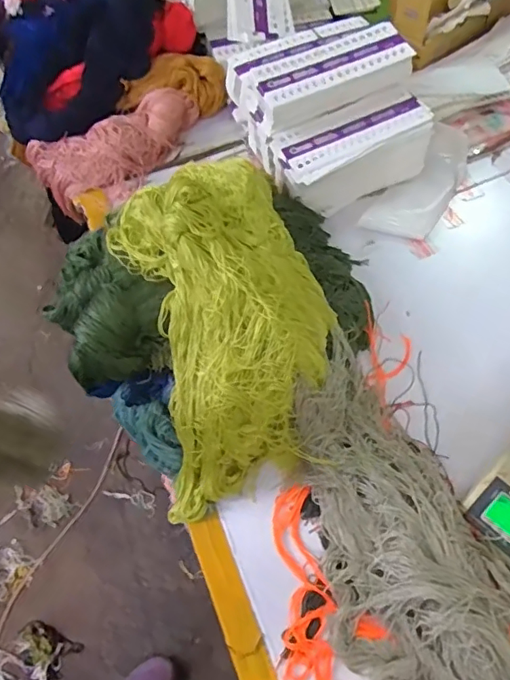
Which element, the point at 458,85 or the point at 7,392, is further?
the point at 7,392

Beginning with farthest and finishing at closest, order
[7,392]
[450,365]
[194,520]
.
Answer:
[7,392] → [450,365] → [194,520]

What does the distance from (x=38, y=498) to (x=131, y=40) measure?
101.6 centimetres

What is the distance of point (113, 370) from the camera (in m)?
0.672

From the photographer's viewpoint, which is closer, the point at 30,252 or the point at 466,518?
the point at 466,518

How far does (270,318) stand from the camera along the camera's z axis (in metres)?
0.623

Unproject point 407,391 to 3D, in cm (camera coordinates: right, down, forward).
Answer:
(21.4, 7.2, 74.2)

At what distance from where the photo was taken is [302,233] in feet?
2.577

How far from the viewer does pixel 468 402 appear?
72.9cm

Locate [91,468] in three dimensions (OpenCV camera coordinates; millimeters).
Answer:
(-405, 318, 1309)

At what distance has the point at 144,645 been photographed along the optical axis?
46.80 inches

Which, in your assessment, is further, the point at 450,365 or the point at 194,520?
the point at 450,365

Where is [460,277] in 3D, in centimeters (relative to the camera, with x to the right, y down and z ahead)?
(31.9, -9.7, 82.1)

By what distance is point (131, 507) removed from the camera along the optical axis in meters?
1.262

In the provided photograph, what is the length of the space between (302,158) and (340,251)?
0.498 feet

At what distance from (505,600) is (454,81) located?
2.774ft

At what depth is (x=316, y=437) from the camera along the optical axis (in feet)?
2.218

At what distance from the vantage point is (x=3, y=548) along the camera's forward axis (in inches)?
48.78

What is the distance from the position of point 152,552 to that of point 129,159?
0.886m

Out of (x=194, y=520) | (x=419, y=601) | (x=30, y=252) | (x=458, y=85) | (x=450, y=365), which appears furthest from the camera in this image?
(x=30, y=252)

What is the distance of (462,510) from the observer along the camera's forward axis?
0.640 metres

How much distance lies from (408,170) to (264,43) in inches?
12.65

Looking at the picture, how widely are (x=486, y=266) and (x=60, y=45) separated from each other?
866 millimetres
